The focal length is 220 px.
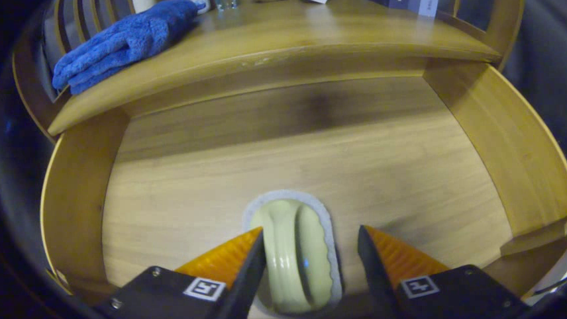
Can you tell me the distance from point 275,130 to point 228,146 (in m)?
0.06

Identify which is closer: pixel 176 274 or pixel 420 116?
pixel 176 274

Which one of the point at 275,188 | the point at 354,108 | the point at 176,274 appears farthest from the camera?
the point at 354,108

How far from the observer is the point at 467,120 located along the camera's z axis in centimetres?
19.0

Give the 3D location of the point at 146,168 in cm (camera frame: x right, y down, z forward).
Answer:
(-17.4, 1.5, 23.3)

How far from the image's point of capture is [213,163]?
22.5 cm

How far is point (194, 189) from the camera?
0.685 ft

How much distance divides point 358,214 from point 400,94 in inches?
7.87

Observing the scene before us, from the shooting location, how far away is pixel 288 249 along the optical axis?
0.12 metres

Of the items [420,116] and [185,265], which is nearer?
[185,265]

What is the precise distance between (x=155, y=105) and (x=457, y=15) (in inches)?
18.10

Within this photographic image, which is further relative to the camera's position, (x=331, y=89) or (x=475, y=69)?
(x=331, y=89)

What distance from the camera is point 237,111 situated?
0.27m

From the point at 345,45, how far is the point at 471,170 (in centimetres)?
20.3

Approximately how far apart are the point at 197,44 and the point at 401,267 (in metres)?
0.24

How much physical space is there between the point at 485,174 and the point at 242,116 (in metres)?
0.31

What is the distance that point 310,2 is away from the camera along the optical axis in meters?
0.24

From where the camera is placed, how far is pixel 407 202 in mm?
169

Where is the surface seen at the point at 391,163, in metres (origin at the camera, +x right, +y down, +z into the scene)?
(0.107, 0.005, 0.196)

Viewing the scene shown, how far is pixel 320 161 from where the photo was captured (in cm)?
21.0

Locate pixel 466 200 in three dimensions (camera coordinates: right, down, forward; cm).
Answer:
(17.9, 5.1, 15.6)

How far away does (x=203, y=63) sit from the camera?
0.430 ft

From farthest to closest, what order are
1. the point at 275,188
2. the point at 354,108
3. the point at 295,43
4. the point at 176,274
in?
the point at 354,108, the point at 275,188, the point at 295,43, the point at 176,274
